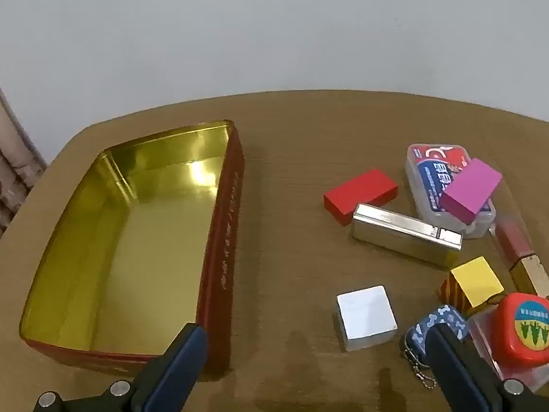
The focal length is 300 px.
farther one between the magenta block and the white cube: The magenta block
the white cube - width: 3.5 centimeters
the gold tray depth: 24.3 centimeters
est. distance the magenta block at (473, 186) to the white cube at (366, 320): 14.5 centimeters
